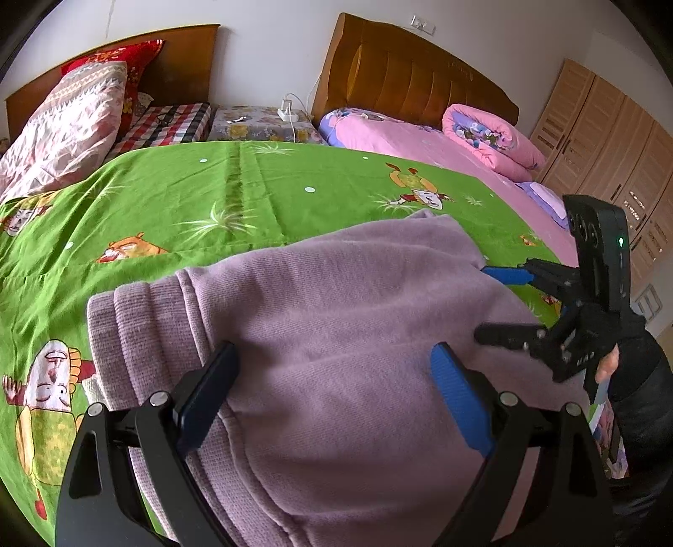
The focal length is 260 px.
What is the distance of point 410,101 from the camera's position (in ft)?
4.19

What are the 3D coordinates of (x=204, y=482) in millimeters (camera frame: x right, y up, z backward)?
(-53, -83, -71)

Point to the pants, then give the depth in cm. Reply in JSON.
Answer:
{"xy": [345, 337], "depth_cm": 12.6}

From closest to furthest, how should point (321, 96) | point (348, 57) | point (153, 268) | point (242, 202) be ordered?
point (153, 268) → point (242, 202) → point (348, 57) → point (321, 96)

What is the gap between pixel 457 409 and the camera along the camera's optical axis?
0.270 feet

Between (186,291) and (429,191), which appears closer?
(186,291)

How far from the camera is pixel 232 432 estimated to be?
8.6 centimetres

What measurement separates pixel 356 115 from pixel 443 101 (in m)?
0.77

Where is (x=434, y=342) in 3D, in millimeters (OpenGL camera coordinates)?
(57, -37, -138)

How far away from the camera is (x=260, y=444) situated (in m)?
0.09

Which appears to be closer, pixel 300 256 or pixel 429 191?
pixel 300 256

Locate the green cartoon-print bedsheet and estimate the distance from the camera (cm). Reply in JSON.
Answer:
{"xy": [236, 202], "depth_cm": 24.7}

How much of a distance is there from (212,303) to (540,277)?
27.6 centimetres

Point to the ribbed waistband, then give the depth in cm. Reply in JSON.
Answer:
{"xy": [139, 320], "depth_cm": 8.8}

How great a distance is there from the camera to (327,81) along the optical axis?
1.13 meters

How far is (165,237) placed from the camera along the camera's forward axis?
19.4 cm

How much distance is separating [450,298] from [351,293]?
0.235 feet

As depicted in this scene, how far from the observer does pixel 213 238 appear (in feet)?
0.68

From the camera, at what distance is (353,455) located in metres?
0.09

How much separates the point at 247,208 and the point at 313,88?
4.622 ft
